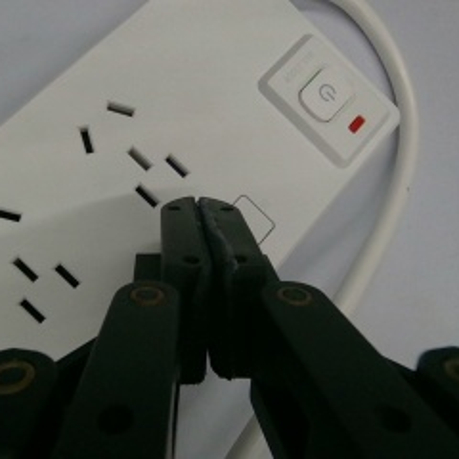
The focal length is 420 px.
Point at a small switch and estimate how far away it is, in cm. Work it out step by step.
Pixel: (327, 92)
Endpoints: (310, 80), (341, 108)
Span in pixels = √((341 - 310)² + (108 - 80)²) = 42 px
Physical span ≈ 1.3 cm
Depth = focal length · physical span / span in pixels = 420 · 1.3 / 42 = 13.0 cm
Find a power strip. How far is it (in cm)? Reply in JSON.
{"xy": [215, 106], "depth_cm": 12.8}
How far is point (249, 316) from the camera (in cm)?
8.0
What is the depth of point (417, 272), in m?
0.159
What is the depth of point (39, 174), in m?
0.115
